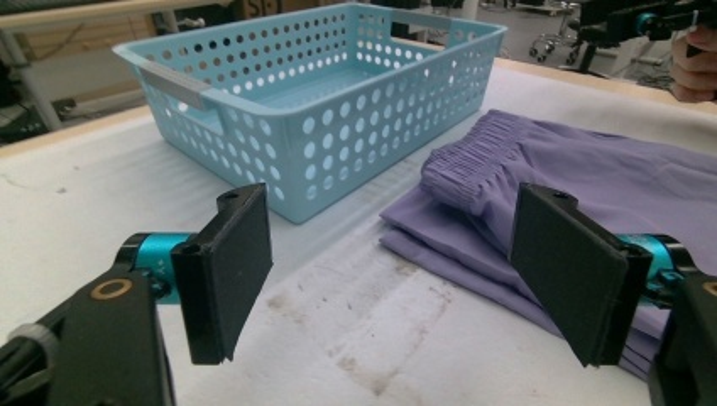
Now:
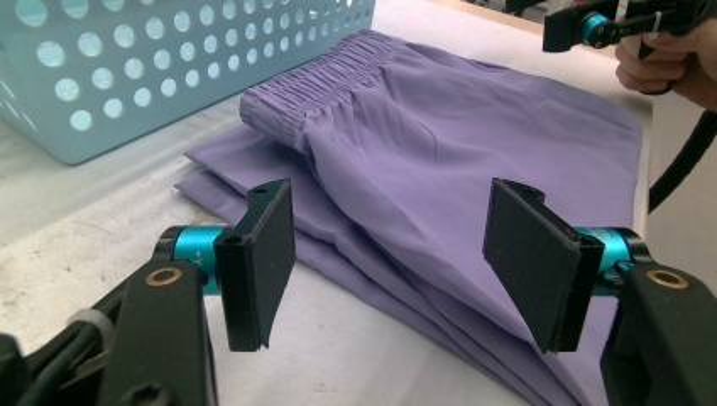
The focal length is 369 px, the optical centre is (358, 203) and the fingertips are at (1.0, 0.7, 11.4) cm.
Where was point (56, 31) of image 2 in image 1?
[315, 135]
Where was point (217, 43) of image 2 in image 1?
[389, 129]
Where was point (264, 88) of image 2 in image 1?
[438, 165]
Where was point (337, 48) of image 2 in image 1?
[477, 127]
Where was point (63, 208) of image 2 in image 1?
[304, 256]
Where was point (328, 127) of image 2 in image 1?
[500, 195]
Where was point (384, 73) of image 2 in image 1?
[522, 147]
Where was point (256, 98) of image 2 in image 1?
[436, 173]
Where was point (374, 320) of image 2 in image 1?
[558, 345]
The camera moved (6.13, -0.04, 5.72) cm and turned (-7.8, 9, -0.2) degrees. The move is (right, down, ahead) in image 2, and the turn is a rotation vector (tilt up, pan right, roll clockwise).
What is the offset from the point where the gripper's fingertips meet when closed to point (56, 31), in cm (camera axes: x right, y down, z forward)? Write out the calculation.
Same point in image 1: (315, 135)
Lens distortion: small
With the camera's turn undone = (315, 135) rotated by (7.8, -9, 0.2) degrees = (252, 78)
Disparity in x = 252 - 56 = 196 px
Pixels from centre = 252 - 358 = -106 px
Depth = (focal length · move right - pixels from centre · move ahead) / disparity = (369 · 6.13 - (-106) · 5.72) / 196 = (2261.97 - (-606.32)) / 196 = 2868.29 / 196 = 14.6 cm
Right of the camera ≈ -12.1 cm
Down from the camera ≈ -6.9 cm
From the fingertips = (right, down, depth) - fingertips = (-12.1, -6.9, 14.6) - (1.0, 0.7, 11.4) = (-13.1, -7.6, 3.2) cm
Between the fingers? no
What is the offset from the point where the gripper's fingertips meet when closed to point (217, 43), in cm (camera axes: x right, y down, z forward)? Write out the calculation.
Same point in image 1: (389, 129)
Lens distortion: small
With the camera's turn undone = (389, 129) rotated by (7.8, -9, 0.2) degrees = (331, 75)
Disparity in x = 331 - 217 = 114 px
Pixels from centre = 331 - 358 = -27 px
Depth = (focal length · move right - pixels from centre · move ahead) / disparity = (369 · 6.13 - (-27) · 5.72) / 114 = (2261.97 - (-154.44)) / 114 = 2416.41 / 114 = 21.2 cm
Right of the camera = (x - centre x) · depth / focal length = (217 - 358) · 21.2 / 369 = -8.1 cm
Down from the camera = (y - centre y) · depth / focal length = (43 - 203) · 21.2 / 369 = -9.2 cm
From the fingertips = (right, down, depth) - fingertips = (-8.1, -9.2, 21.2) - (1.0, 0.7, 11.4) = (-9.1, -9.9, 9.8) cm
Between the fingers? no
